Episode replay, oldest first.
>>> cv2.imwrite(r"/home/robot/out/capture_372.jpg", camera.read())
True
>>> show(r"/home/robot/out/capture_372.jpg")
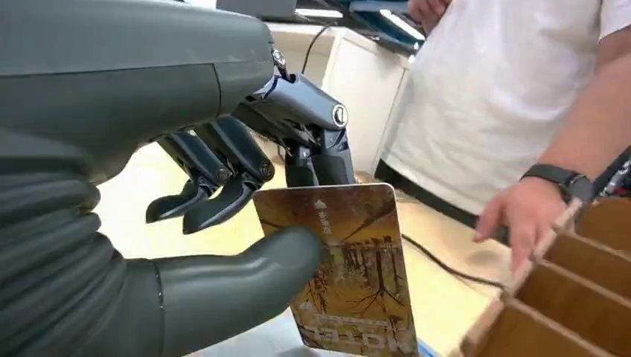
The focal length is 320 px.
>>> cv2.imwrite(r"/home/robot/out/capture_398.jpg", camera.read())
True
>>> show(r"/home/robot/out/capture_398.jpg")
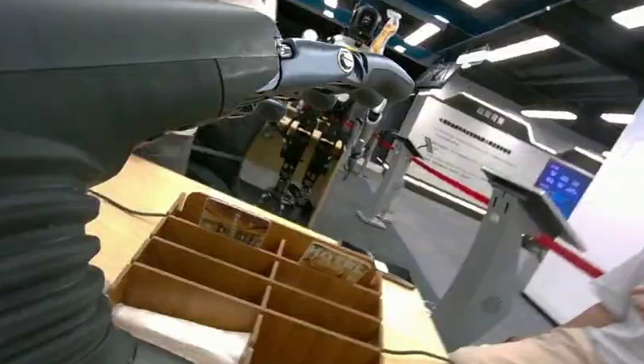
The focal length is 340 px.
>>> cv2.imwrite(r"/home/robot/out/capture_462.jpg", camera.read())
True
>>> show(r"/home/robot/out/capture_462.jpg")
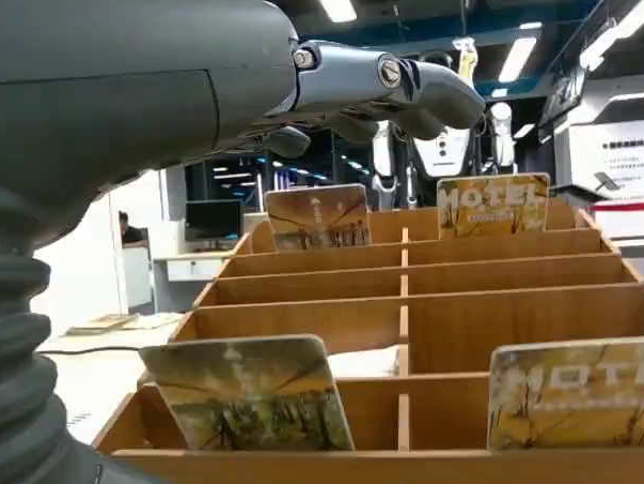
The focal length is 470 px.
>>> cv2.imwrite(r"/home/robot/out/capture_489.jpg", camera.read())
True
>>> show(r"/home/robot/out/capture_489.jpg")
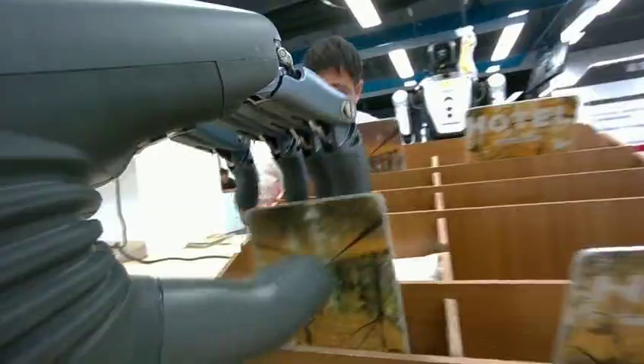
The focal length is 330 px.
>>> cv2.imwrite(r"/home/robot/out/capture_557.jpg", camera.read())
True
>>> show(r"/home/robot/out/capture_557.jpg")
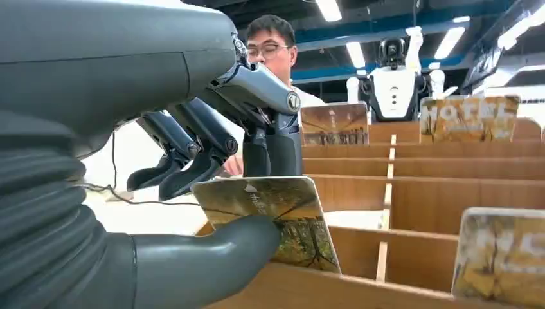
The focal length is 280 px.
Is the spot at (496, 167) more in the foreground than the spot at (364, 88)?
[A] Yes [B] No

[A]

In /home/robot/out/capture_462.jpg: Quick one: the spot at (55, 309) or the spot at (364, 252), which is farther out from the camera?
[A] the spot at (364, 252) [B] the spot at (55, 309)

[B]

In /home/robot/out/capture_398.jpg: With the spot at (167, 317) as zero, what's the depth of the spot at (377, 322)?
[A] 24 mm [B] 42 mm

[B]

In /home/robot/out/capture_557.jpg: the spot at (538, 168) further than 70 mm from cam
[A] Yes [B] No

[A]

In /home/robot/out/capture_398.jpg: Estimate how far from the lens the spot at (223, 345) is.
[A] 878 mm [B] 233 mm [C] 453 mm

[B]

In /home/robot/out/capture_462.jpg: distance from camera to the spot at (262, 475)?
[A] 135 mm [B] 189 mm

[A]

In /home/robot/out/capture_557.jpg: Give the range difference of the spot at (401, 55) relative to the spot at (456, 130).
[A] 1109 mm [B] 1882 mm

[B]

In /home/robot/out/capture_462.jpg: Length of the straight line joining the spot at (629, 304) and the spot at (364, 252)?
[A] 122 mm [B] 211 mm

[A]

